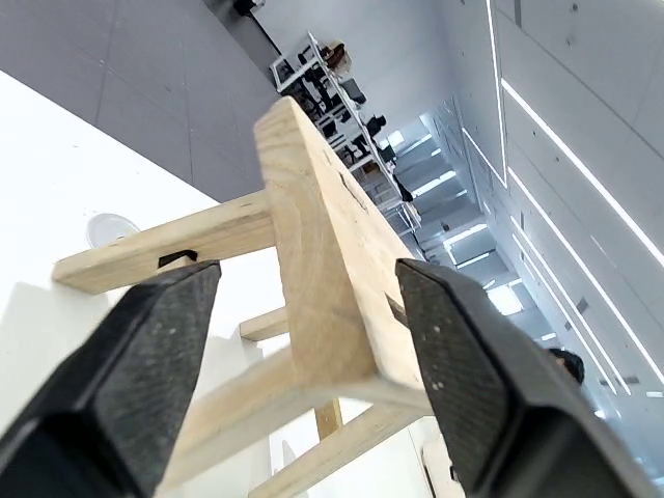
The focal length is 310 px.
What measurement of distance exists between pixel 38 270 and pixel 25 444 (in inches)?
7.79

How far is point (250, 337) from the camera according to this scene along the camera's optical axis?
30.7 cm

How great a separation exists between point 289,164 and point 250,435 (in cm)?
11.5

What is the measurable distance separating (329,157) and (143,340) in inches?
5.36

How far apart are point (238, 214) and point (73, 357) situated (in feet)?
0.353

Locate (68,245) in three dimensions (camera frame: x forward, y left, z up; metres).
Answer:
(0.210, 0.173, 0.011)

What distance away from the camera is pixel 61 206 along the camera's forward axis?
215 mm

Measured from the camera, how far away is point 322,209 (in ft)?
0.367

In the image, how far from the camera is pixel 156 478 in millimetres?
64

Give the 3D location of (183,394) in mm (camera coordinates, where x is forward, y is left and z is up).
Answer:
(75, 35, -32)

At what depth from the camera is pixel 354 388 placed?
0.243 feet

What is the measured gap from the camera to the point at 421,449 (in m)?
0.576

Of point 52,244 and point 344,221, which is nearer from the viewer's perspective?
point 344,221

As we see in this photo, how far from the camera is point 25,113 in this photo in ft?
0.715

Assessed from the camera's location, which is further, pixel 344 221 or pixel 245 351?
pixel 245 351

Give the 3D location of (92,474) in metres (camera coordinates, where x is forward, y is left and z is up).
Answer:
(0.052, 0.039, -0.036)

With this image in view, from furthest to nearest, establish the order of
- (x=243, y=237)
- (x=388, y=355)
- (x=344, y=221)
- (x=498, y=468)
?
(x=243, y=237), (x=344, y=221), (x=388, y=355), (x=498, y=468)

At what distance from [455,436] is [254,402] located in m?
0.079

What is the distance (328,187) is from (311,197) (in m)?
0.018

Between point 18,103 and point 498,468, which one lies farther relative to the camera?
point 18,103

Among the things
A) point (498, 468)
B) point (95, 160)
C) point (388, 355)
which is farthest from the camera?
point (95, 160)

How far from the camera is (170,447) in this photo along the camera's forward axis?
0.069 meters

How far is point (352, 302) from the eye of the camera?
81 mm
